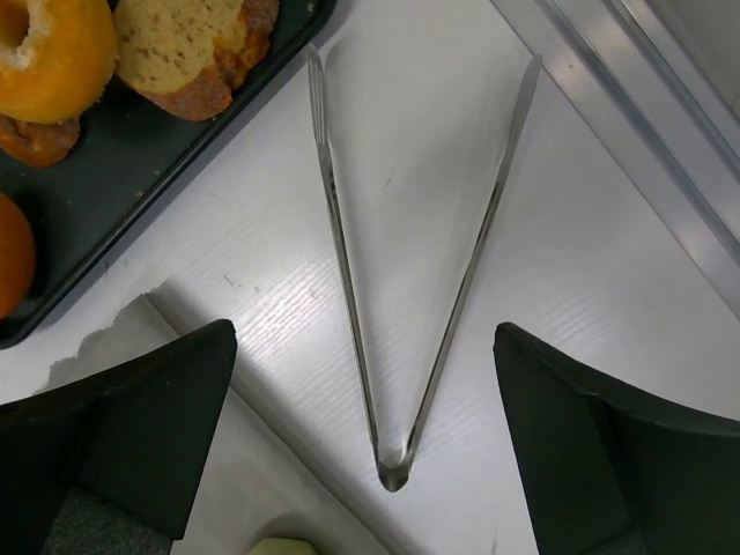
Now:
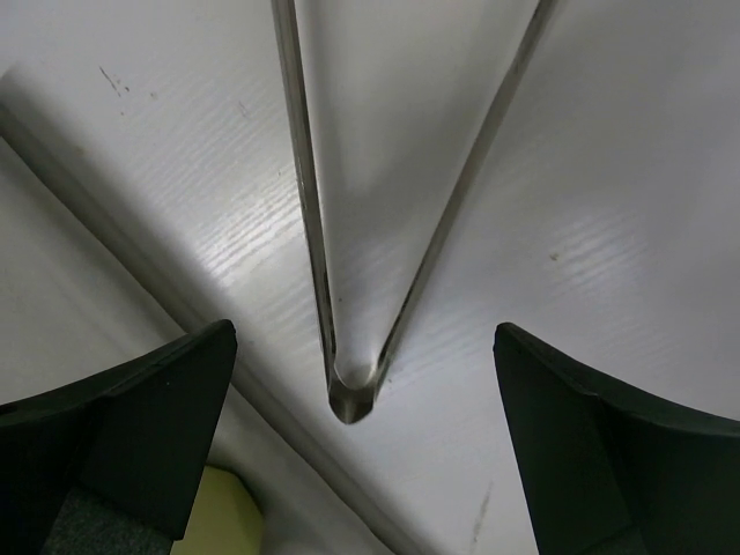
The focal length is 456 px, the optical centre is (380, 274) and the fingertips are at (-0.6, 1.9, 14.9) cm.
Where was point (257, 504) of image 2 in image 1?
out of view
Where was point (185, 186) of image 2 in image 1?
[276, 342]
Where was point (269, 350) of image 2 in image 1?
[333, 446]
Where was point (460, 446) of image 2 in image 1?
[472, 502]
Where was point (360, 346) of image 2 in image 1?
[394, 436]
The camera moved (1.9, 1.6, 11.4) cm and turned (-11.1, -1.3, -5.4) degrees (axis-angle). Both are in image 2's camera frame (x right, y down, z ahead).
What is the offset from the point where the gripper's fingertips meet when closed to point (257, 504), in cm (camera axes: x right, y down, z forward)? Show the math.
In image 1: out of view, so can't triangulate
Estimated depth ~ 23.0 cm
Right of the camera ~ -6.3 cm
Down from the camera ~ 11.8 cm
Offset = (right, down, depth) - fingertips = (-6.3, 11.8, 23.0) - (-0.6, 1.9, 14.9) = (-5.7, 9.9, 8.1) cm
Between the fingers? no
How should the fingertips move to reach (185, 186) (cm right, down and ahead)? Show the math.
In image 1: (276, 342)
Lens distortion: small
Corrected for the turn = (276, 342) rotated by (11.1, 1.3, 5.4) degrees = (286, 244)
Parallax in x = 286 - 185 = 101 px
Pixels from centre = 286 - 380 = -94 px
Depth = (focal length * move right - pixels from centre * move ahead) / parallax = (456 * 1.9 - (-94) * 11.4) / 101 = (866.4 - (-1071.6)) / 101 = 1938 / 101 = 19.2 cm
Right of the camera = (x - centre x) * depth / focal length = (185 - 380) * 19.2 / 456 = -8.2 cm
Down from the camera = (y - centre y) * depth / focal length = (186 - 274) * 19.2 / 456 = -3.7 cm
Offset = (right, down, depth) - fingertips = (-8.2, -3.7, 19.2) - (-0.6, 1.9, 14.9) = (-7.6, -5.6, 4.3) cm
Between the fingers? no
